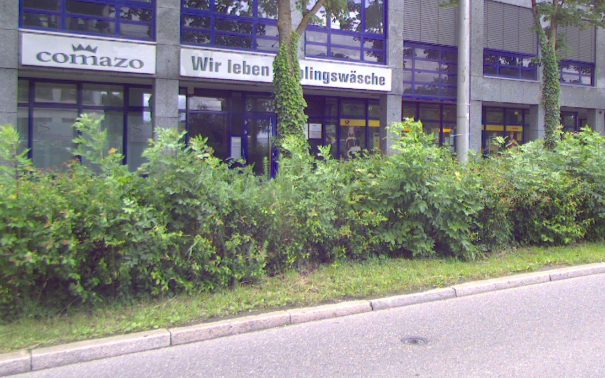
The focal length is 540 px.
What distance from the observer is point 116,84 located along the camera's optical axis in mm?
16897

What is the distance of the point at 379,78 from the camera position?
1741cm

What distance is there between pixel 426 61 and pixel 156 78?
32.0 feet

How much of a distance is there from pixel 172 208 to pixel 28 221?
1165 mm

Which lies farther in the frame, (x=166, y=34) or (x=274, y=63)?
(x=166, y=34)

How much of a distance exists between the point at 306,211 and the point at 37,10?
422 inches

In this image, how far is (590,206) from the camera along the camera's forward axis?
782 centimetres

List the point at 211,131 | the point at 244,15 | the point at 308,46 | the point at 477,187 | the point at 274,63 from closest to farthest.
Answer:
the point at 477,187 < the point at 274,63 < the point at 244,15 < the point at 308,46 < the point at 211,131

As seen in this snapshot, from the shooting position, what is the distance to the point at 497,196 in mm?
6950

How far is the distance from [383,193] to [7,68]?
34.4 feet

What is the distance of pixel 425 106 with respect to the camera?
27.7 meters

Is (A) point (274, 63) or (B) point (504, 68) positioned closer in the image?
(A) point (274, 63)

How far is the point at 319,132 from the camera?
1976 cm

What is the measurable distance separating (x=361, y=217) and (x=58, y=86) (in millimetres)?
13061

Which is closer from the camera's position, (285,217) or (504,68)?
(285,217)

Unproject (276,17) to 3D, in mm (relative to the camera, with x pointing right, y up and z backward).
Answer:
(-563, 3507, -11413)

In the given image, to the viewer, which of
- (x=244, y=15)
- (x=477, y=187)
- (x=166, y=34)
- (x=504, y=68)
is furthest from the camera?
(x=504, y=68)

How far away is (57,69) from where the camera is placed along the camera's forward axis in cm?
1364

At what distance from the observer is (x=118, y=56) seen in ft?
45.5

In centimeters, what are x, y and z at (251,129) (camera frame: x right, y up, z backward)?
(-204, 236, -2218)

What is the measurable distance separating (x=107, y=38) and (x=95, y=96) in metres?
3.41

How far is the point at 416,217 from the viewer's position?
6579 mm

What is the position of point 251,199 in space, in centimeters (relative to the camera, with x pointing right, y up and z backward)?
(-55, -11, -598)
